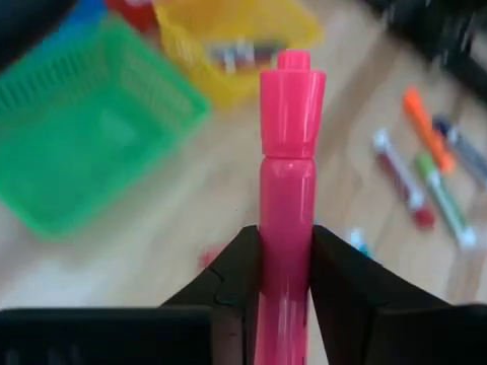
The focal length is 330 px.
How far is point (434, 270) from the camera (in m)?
0.352
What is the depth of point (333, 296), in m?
0.078
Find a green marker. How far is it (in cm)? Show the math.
Location: (464, 233)
Endpoints: (419, 153), (470, 245)
Size in the image = √((470 - 419)² + (245 - 153)²) = 105 px
True size ≈ 12.2 cm
Distance from the camera = focal length × true size / size in the image = 330 × 12.2 / 105 = 38.3 cm
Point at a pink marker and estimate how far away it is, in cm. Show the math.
Location: (292, 84)
Endpoints: (259, 207), (313, 208)
Size in the image = √((313 - 259)² + (208 - 207)²) = 54 px
True size ≈ 1.5 cm
Distance from the camera = focal length × true size / size in the image = 330 × 1.5 / 54 = 9.2 cm
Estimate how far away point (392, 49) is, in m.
0.500
